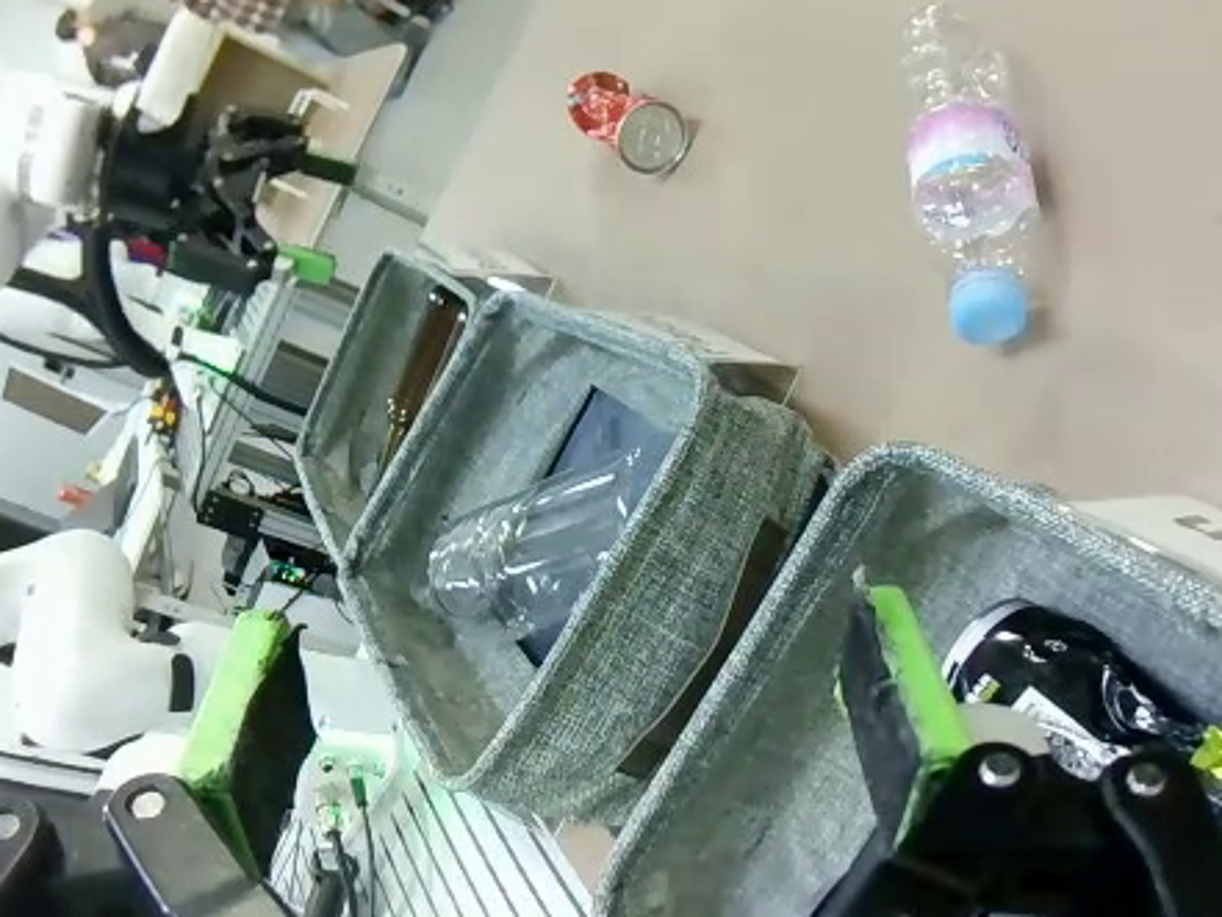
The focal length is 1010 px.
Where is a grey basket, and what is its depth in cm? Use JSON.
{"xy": [522, 735], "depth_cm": 39.8}
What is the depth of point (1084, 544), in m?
0.25
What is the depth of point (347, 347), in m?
0.93
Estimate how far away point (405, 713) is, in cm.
48.1
